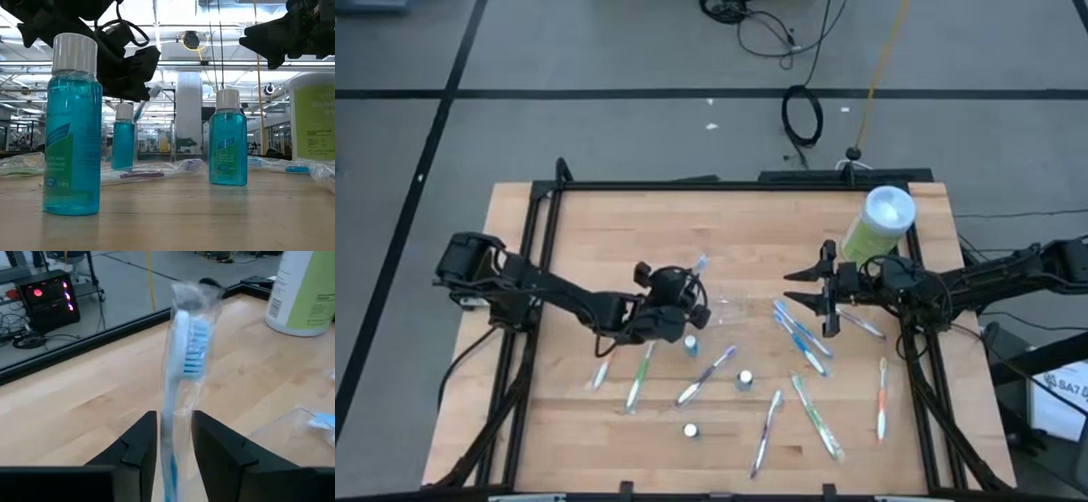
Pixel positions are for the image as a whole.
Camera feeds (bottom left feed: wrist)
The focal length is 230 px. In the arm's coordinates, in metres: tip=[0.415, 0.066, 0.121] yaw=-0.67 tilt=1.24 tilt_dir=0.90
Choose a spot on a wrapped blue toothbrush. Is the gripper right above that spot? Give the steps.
Wrapped blue toothbrush: at (179, 376)
Where the gripper would land: (171, 426)
Offset right in the image ≈ 0.003 m
Offset up in the image ≈ 0.010 m
Image right, in the arm's axes = (cos(yaw), sin(yaw)) = (cos(-0.67), sin(-0.67)) = (0.784, -0.621)
Image up, in the arm's axes = (-sin(yaw), cos(yaw)) = (0.621, 0.784)
Move = offset right * image right + offset up * image up = 0.003 * (0.784, -0.621) + 0.010 * (0.621, 0.784) = (0.009, 0.006) m
New position = tip + move = (0.415, 0.066) + (0.009, 0.006) = (0.424, 0.072) m
Length of the move = sqrt(0.009^2 + 0.006^2) = 0.011 m
Lined up (within 0.02 m)? 0.011 < 0.02, so yes
